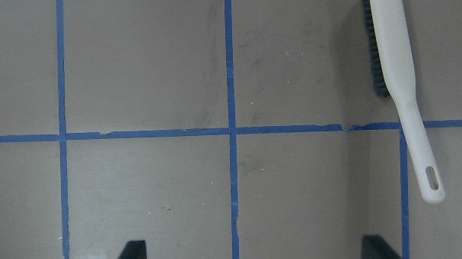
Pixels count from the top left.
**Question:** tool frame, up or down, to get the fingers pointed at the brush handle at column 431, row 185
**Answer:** Move the gripper down.

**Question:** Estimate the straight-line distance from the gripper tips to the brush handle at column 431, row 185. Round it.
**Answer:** Around 34cm, I'd say.

